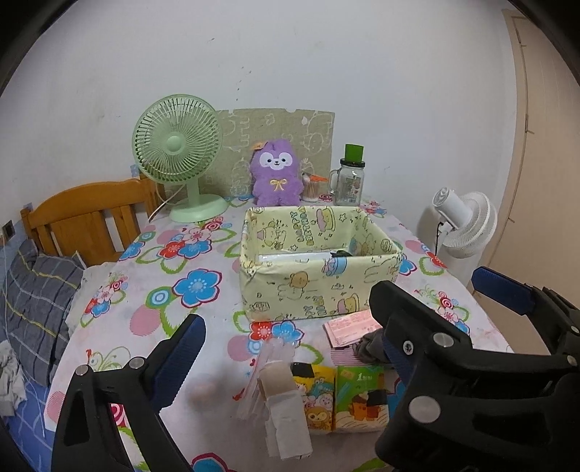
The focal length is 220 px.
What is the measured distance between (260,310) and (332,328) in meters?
0.09

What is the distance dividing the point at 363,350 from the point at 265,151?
557mm

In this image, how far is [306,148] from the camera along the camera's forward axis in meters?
0.65

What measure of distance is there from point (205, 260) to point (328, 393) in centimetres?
31.6

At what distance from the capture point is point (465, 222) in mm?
642

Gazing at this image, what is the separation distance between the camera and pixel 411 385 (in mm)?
45

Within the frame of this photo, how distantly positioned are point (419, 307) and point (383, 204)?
2.655 feet

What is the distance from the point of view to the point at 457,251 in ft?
2.19

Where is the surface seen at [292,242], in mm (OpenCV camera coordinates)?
(0, -19, 383)

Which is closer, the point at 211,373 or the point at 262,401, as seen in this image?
the point at 262,401

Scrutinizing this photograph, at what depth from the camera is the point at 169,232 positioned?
48.6 centimetres

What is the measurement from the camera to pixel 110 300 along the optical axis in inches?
11.22

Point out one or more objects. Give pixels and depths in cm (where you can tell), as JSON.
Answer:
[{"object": "green lid", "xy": [354, 154], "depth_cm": 54.8}, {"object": "grey balled sock", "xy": [369, 346], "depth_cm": 20.9}, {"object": "yellow cartoon-print fabric box", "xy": [311, 286], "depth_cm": 24.8}, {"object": "pink packet", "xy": [349, 326], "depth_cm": 26.3}, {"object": "clear-wrapped white roll", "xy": [281, 399]}, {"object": "cotton-swab pot", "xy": [311, 187], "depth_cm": 63.6}]

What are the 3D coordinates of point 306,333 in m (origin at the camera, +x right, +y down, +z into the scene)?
(0.017, 0.100, 0.271)

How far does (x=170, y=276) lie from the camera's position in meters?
0.35

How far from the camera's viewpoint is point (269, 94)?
54.0cm

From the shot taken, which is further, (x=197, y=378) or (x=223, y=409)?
(x=197, y=378)
